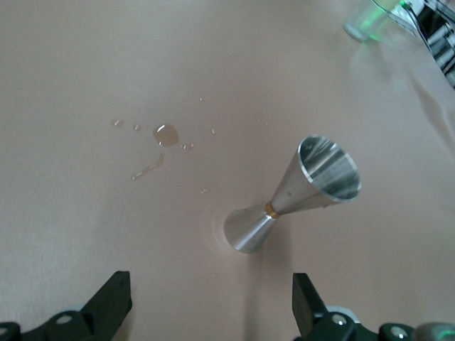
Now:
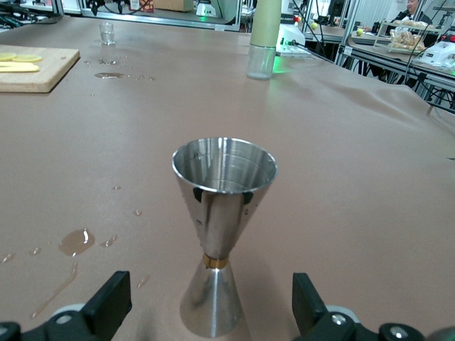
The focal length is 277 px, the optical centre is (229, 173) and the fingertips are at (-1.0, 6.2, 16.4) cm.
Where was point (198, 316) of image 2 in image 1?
[236, 234]
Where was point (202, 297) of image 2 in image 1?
[246, 225]
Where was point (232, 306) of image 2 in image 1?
[260, 240]
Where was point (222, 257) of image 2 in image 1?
[279, 213]
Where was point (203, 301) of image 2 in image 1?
[245, 228]
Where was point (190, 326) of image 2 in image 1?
[227, 236]
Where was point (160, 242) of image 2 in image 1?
[223, 166]
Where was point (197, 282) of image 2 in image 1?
[253, 216]
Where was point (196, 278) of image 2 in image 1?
[253, 213]
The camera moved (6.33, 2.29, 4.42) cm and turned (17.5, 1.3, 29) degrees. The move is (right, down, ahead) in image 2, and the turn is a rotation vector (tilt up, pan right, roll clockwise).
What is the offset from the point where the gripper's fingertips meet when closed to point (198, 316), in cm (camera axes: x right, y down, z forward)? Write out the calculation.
In image 1: (236, 234)
Lens distortion: small
With the camera's turn undone = (236, 234) rotated by (-17.5, -1.3, -29) degrees = (285, 317)
Disparity in x = 285 − 198 = 87 px
Pixels from centre = 285 − 229 = 56 px
Depth = (focal length × move right − pixels from centre × move ahead) ÷ disparity = (277 × 6.33 − 56 × 4.42) ÷ 87 = (1753.41 − 247.52) ÷ 87 = 1505.89 ÷ 87 = 17.3 cm
Right of the camera = (x − centre x) × depth ÷ focal length = (198 − 229) × 17.3 ÷ 277 = -1.9 cm
Down from the camera = (y − centre y) × depth ÷ focal length = (316 − 173) × 17.3 ÷ 277 = 8.9 cm
Offset = (right, down, depth) − fingertips = (-1.9, 8.9, 17.3) − (-1.0, 6.2, 16.4) = (-0.9, 2.7, 0.9) cm
Is that point where the fingertips would close? no
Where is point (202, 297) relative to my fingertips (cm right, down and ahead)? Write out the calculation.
In image 1: (246, 225)
Lens distortion: small
With the camera's turn undone = (246, 225) rotated by (-17.5, -1.3, -29) degrees = (289, 301)
Disparity in x = 289 − 202 = 87 px
Pixels from centre = 289 − 229 = 60 px
Depth = (focal length × move right − pixels from centre × move ahead) ÷ disparity = (277 × 6.33 − 60 × 4.42) ÷ 87 = (1753.41 − 265.2) ÷ 87 = 1488.21 ÷ 87 = 17.1 cm
Right of the camera = (x − centre x) × depth ÷ focal length = (202 − 229) × 17.1 ÷ 277 = -1.7 cm
Down from the camera = (y − centre y) × depth ÷ focal length = (297 − 173) × 17.1 ÷ 277 = 7.7 cm
Offset = (right, down, depth) − fingertips = (-1.7, 7.7, 17.1) − (-1.0, 6.2, 16.4) = (-0.7, 1.5, 0.7) cm
Is that point where the fingertips would close? maybe
